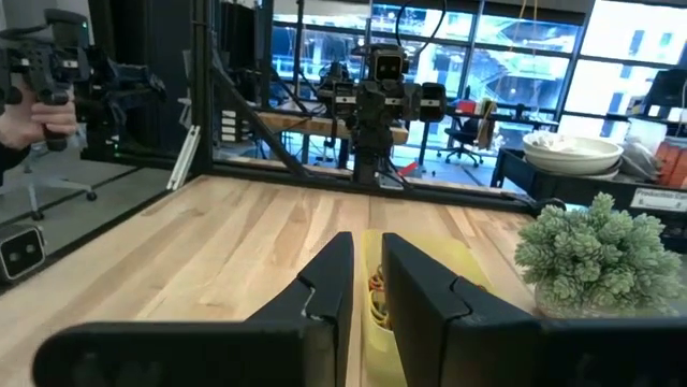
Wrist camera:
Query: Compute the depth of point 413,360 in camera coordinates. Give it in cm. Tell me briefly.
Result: The estimated depth of point 413,360 from the camera is 7.9cm.
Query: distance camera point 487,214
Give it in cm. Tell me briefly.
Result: In this image, the depth of point 487,214 is roughly 73.0cm.
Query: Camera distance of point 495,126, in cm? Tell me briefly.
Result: The range from the camera to point 495,126 is 413.3cm.
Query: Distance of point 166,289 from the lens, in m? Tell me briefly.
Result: Relative to the camera, point 166,289 sits at a depth of 0.384m.
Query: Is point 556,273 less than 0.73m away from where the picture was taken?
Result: yes
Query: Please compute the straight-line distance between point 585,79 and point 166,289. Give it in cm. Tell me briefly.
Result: The actual distance between point 585,79 and point 166,289 is close to 547.5cm.
